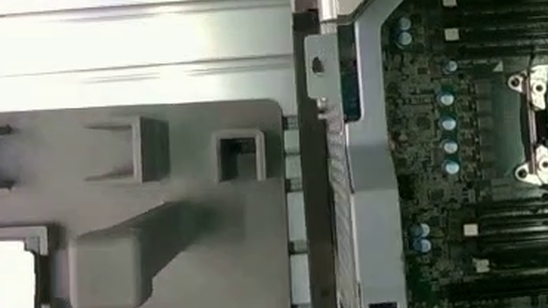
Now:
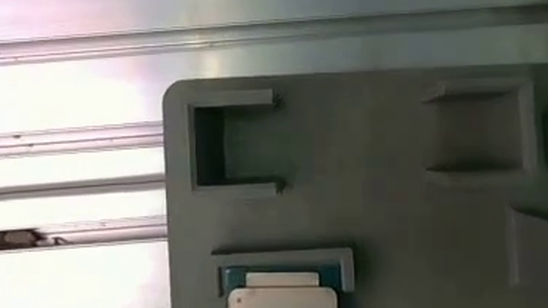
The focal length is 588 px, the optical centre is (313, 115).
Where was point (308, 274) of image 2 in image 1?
[17, 243]
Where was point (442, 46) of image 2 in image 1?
[124, 91]
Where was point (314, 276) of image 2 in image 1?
[21, 244]
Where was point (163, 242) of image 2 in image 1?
out of view
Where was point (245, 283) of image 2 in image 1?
out of view
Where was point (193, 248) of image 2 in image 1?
out of view
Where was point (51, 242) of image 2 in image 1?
out of view
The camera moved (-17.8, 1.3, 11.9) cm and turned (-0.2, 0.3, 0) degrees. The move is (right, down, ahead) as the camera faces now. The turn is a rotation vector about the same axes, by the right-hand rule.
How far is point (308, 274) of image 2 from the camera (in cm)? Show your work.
Same point in image 1: (17, 243)
Lens distortion: small
With the camera's turn undone = (17, 243) rotated by (0.2, -0.3, 0) degrees = (13, 241)
Disparity in x = 13 - 308 = -295 px
Pixels from centre = 13 - 313 = -300 px
Depth = (focal length * move right - pixels from centre * move ahead) / disparity = (588 * (-17.8) - (-300) * 11.9) / (-295) = (-10466.4 - (-3570)) / (-295) = -6896.4 / (-295) = 23.4 cm
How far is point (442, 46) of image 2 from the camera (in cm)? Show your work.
Same point in image 1: (124, 91)
Lens distortion: small
With the camera's turn undone = (124, 91) rotated by (0.2, -0.3, 0) degrees = (121, 89)
Disparity in x = 121 - 442 = -321 px
Pixels from centre = 121 - 313 = -192 px
Depth = (focal length * move right - pixels from centre * move ahead) / disparity = (588 * (-17.8) - (-192) * 11.9) / (-321) = (-10466.4 - (-2284.8)) / (-321) = -8181.6 / (-321) = 25.5 cm
